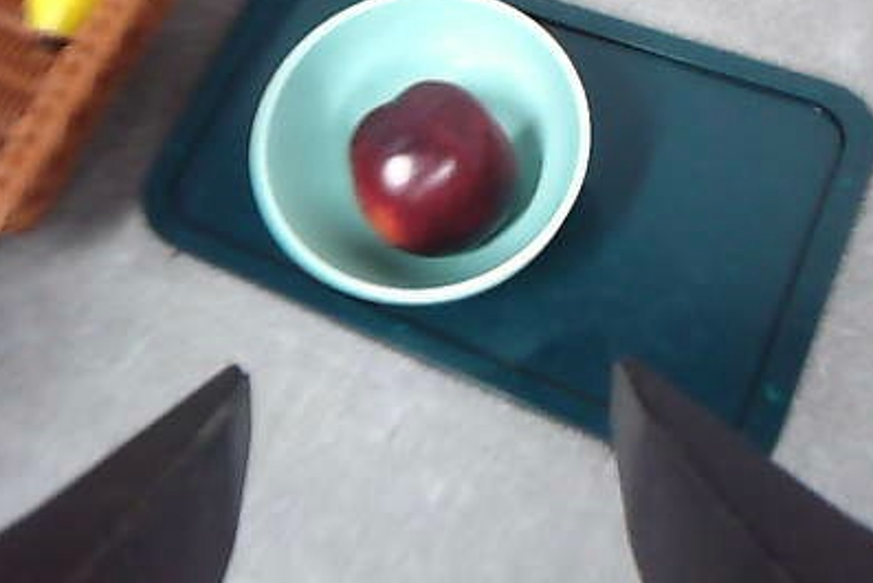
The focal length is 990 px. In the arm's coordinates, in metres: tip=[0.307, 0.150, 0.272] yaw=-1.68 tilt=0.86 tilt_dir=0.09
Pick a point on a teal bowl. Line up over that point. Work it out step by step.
Teal bowl: pixel (311, 128)
Where the gripper would land: (582, 569)
Offset right in the picture: about -0.090 m
Offset up in the picture: about 0.153 m
Picture right, in the arm's axes = (cos(yaw), sin(yaw)) = (cos(-1.68), sin(-1.68)) = (-0.109, -0.994)
Picture up, in the arm's axes = (-sin(yaw), cos(yaw)) = (0.994, -0.109)
Move = offset right * picture right + offset up * picture up = -0.090 * (-0.109, -0.994) + 0.153 * (0.994, -0.109) = (0.162, 0.073) m
Goal = tip + move = (0.307, 0.150) + (0.162, 0.073) = (0.469, 0.223) m
Distance to move = sqrt(0.162^2 + 0.073^2) = 0.178 m
Lined up to begin with (within 0.02 m)? 0.178 >= 0.02, so no
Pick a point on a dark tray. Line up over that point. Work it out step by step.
Dark tray: pixel (742, 205)
Where the gripper would land: (582, 569)
Offset right in the picture: about 0.069 m
Offset up in the picture: about 0.127 m
Picture right, in the arm's axes = (cos(yaw), sin(yaw)) = (cos(-1.68), sin(-1.68)) = (-0.109, -0.994)
Picture up, in the arm's axes = (-sin(yaw), cos(yaw)) = (0.994, -0.109)
Move = offset right * picture right + offset up * picture up = 0.069 * (-0.109, -0.994) + 0.127 * (0.994, -0.109) = (0.119, -0.082) m
Goal = tip + move = (0.307, 0.150) + (0.119, -0.082) = (0.426, 0.068) m
Distance to move = sqrt(0.119^2 + (-0.082)^2) = 0.145 m
Lined up to begin with (within 0.02 m)? 0.145 >= 0.02, so no
